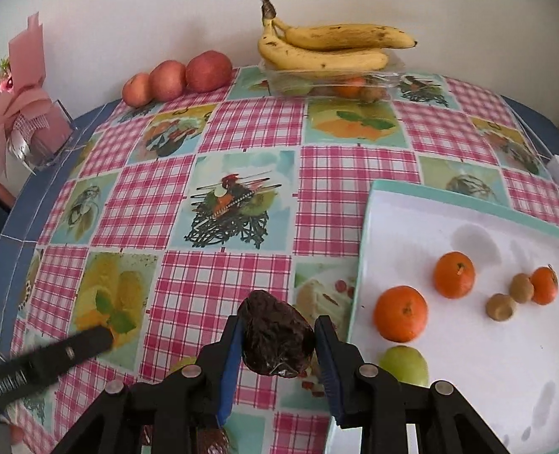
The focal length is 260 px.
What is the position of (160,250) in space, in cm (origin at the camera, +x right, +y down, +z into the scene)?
(-11.9, 2.1, 23.7)

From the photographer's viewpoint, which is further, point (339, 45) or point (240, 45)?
point (240, 45)

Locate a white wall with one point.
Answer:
(131, 15)

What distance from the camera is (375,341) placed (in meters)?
0.17

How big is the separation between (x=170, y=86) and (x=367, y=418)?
49.0 cm

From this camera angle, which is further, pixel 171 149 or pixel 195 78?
pixel 195 78

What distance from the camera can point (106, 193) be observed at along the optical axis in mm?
300

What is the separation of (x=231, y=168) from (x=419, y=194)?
19.2cm

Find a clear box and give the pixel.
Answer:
(47, 153)

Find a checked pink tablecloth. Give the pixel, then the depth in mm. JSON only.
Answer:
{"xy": [244, 128], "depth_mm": 305}

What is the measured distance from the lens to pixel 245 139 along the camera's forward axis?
29.2 cm

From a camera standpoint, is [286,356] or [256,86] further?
[256,86]

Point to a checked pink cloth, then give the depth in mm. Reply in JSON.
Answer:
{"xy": [236, 279], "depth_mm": 210}

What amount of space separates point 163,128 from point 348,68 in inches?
10.80

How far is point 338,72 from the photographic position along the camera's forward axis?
270 millimetres

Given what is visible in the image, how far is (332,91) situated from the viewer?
31.8 cm

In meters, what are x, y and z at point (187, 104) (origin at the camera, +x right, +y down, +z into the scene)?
(-0.151, -0.210, 0.379)

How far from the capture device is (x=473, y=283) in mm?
153

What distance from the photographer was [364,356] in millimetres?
162

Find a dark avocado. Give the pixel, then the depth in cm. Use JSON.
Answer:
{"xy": [275, 338], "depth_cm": 10.5}

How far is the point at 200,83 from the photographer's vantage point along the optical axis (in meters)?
0.37

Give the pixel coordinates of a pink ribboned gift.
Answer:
(19,107)

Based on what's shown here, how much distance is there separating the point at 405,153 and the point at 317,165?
0.10 meters
